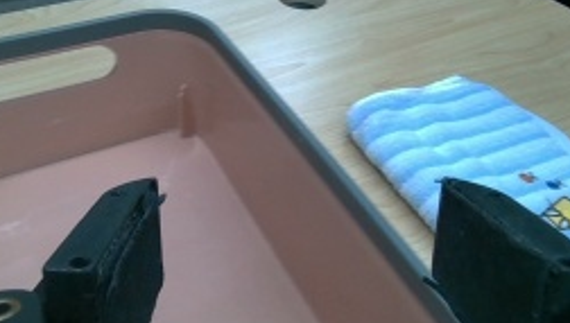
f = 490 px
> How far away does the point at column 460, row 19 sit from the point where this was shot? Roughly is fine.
50 cm
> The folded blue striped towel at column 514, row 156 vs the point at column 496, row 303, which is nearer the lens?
the point at column 496, row 303
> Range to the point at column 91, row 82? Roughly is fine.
29 cm
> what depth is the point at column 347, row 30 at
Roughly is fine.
47 cm
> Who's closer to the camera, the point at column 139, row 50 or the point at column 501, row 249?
the point at column 501, row 249
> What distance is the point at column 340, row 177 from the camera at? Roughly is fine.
20 cm
